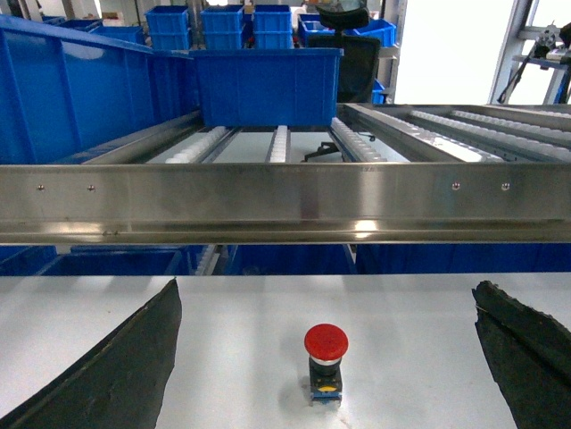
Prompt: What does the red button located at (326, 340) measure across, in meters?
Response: 0.04 m

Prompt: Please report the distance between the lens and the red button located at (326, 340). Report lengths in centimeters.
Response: 31 cm

